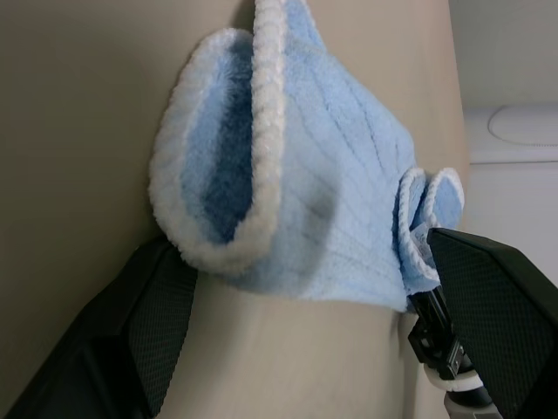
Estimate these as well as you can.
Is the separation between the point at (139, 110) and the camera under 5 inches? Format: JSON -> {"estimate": true}
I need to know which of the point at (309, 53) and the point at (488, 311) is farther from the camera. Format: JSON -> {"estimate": "point at (309, 53)"}
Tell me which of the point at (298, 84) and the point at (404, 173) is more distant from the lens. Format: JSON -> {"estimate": "point at (404, 173)"}
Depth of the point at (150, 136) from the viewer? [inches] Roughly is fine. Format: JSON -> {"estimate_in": 3}
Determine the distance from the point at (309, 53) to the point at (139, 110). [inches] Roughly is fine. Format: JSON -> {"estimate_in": 2}
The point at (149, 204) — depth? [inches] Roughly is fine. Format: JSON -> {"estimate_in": 3}
